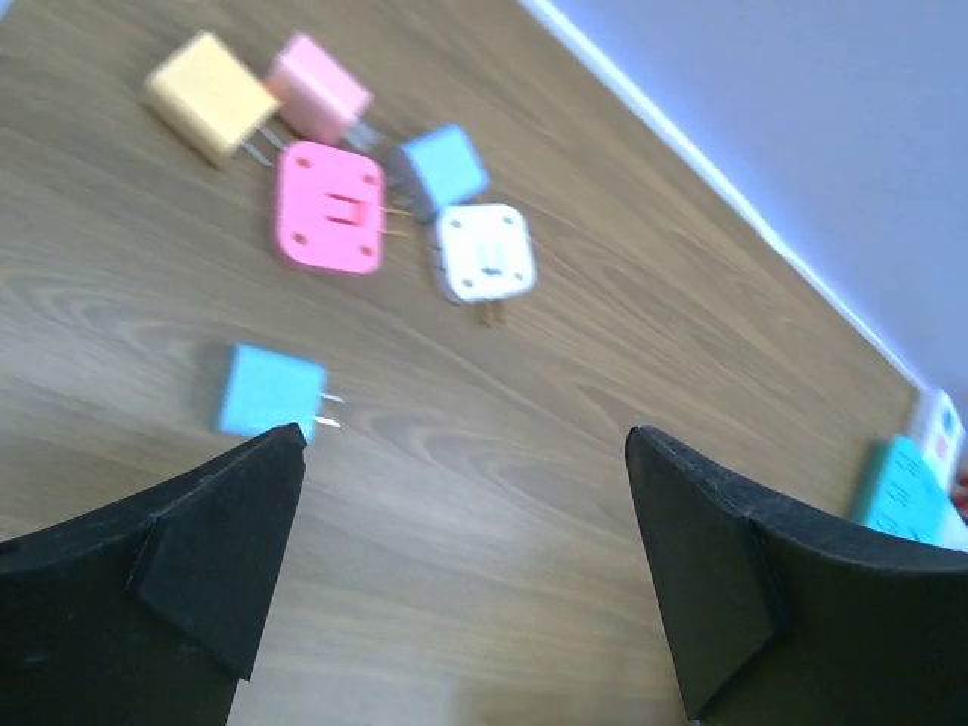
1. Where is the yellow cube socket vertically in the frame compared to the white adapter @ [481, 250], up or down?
Up.
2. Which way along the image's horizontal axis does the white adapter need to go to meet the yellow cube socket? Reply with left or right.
Left.
